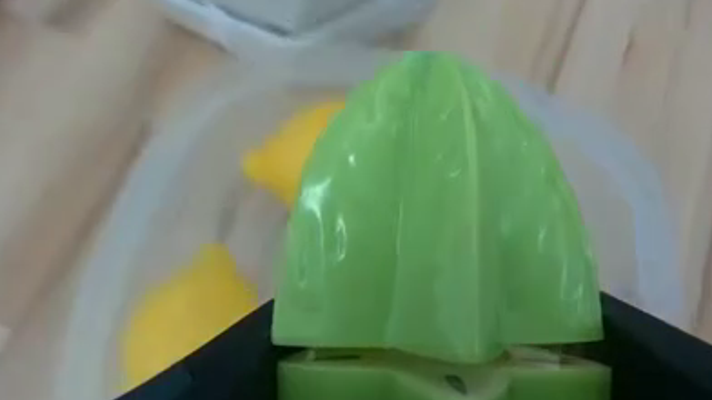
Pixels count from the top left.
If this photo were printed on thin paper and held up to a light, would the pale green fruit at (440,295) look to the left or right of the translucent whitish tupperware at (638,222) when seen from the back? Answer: right
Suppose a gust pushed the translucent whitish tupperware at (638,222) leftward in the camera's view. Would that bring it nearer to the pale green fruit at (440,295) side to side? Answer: yes
